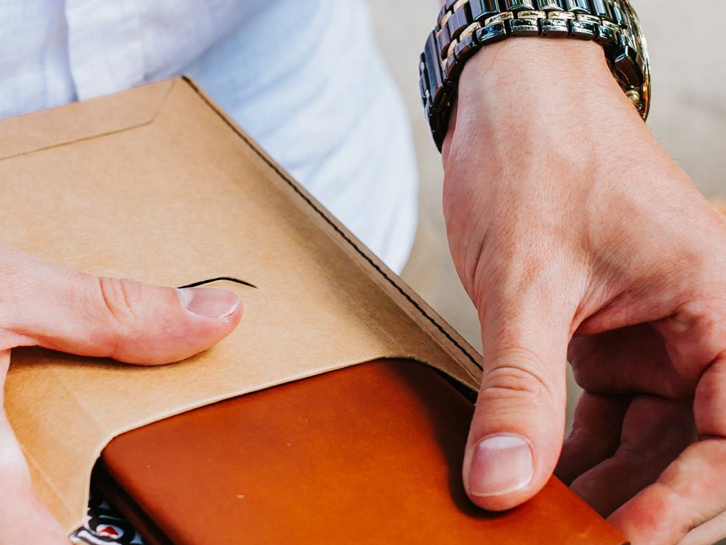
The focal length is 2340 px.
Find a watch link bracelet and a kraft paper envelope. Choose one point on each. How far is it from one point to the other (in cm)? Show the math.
Watch link bracelet: pixel (530, 17), depth ≈ 71.5 cm
Kraft paper envelope: pixel (147, 231), depth ≈ 71.0 cm
Offset across the image ≈ 13.4 cm
Depth offset = 71.5 - 71.0 = 0.5 cm
Total distance = √(offset across the image² + depth offset²) = √(13.4² + 0.5²) = 13.4 cm
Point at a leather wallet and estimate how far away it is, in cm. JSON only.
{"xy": [349, 523], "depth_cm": 63.0}
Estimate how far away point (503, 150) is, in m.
0.695
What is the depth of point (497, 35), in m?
0.717
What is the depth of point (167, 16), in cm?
79.3
